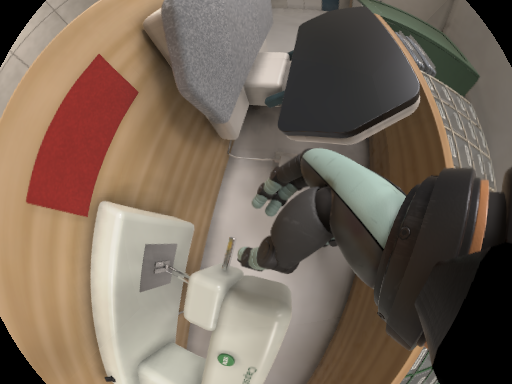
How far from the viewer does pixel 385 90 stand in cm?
17.9

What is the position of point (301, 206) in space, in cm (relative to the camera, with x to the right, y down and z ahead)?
(2.1, 0.7, 7.8)

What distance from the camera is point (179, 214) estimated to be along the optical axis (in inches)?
14.84

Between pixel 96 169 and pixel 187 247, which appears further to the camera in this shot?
pixel 187 247

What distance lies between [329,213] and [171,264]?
289 millimetres

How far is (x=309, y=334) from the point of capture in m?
0.401

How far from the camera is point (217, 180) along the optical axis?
1.781 feet

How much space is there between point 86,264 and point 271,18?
0.860 meters

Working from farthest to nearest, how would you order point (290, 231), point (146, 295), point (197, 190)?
point (197, 190)
point (146, 295)
point (290, 231)

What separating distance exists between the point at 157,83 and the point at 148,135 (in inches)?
3.74

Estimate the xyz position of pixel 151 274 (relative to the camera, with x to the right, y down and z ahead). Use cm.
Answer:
(-16.2, 12.8, 21.0)

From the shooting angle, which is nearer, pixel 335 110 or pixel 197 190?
pixel 335 110

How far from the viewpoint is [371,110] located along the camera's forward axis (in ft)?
0.632

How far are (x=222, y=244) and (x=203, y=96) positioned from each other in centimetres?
43.5

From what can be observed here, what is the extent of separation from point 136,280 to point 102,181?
0.486ft

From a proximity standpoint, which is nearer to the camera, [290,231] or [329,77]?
[290,231]

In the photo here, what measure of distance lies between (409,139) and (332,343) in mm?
614

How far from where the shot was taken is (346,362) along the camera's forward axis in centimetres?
22.9

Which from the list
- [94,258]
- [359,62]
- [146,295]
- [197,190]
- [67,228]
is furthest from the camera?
[197,190]

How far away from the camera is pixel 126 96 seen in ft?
0.568

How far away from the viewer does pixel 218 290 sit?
0.540 feet

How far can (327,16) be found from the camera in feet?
1.086

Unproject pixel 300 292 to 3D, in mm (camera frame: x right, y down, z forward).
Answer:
(135, 305, 447)
